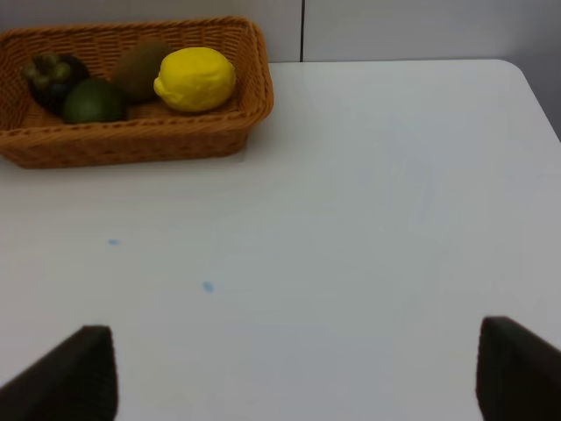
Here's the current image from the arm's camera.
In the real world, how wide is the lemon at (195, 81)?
83 millimeters
